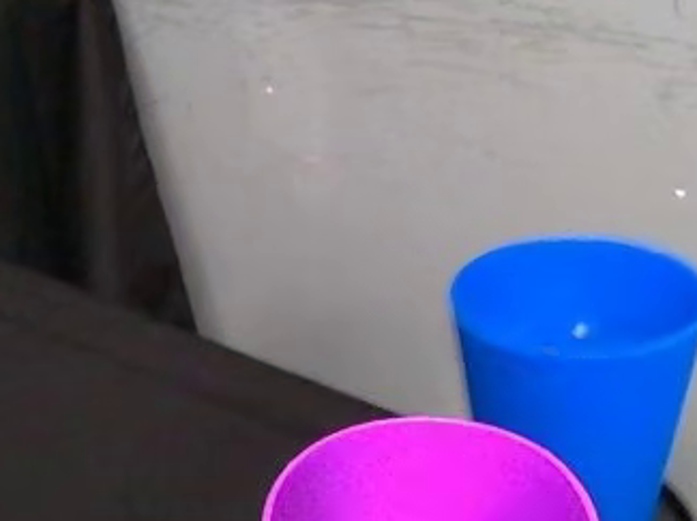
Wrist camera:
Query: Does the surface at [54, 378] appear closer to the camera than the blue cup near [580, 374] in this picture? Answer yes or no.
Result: No.
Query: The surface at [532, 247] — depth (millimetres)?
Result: 234 mm.
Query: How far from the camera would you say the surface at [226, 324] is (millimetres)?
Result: 1047 mm.
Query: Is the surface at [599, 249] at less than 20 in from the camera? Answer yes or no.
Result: Yes.
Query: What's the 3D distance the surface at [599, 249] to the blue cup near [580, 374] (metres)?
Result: 0.062 m.
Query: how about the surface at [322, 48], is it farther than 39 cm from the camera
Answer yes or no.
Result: Yes.
